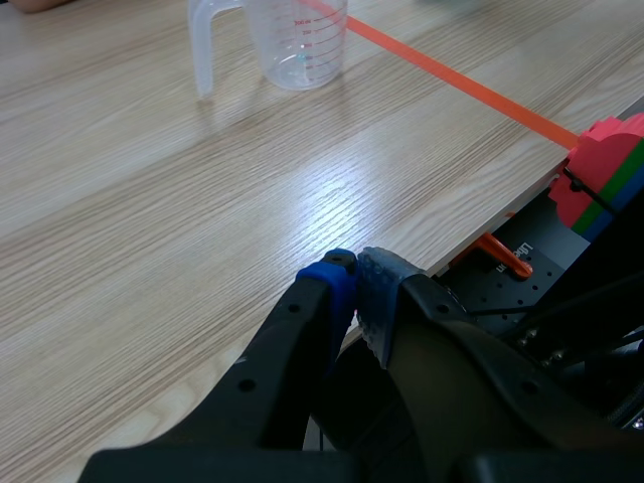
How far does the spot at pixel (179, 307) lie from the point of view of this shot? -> 236 mm
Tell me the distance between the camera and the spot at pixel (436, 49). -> 387 mm
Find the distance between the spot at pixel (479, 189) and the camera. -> 282 mm
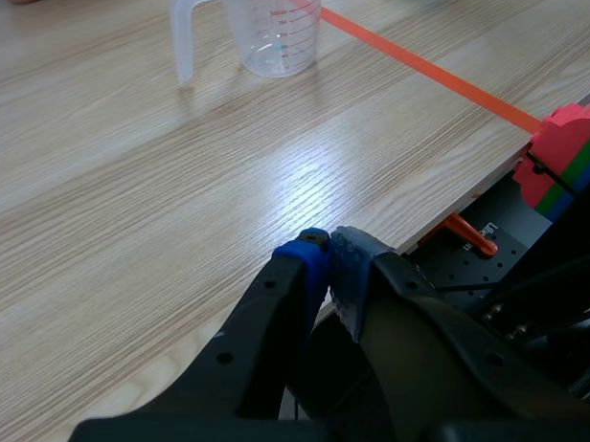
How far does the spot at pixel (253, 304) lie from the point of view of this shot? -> 83 mm
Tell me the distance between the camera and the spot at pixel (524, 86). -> 337 mm
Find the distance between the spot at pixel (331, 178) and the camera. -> 282 mm
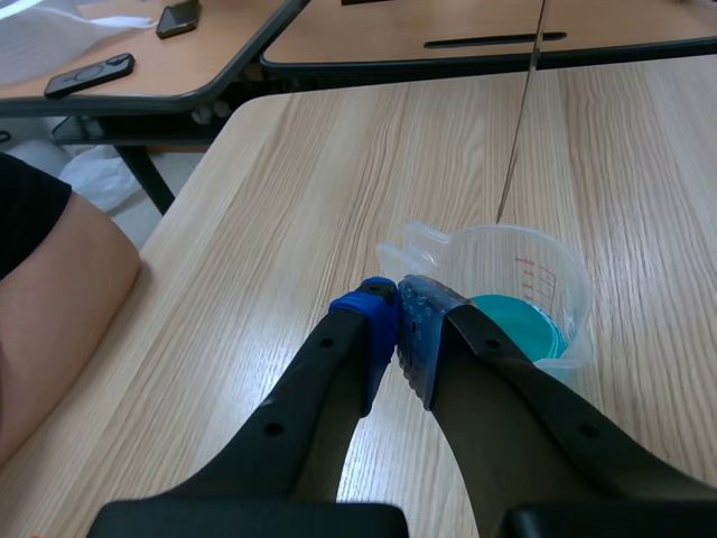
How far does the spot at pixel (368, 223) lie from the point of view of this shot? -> 404 mm
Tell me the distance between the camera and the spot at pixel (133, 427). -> 316 mm
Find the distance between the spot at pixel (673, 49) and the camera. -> 491 mm
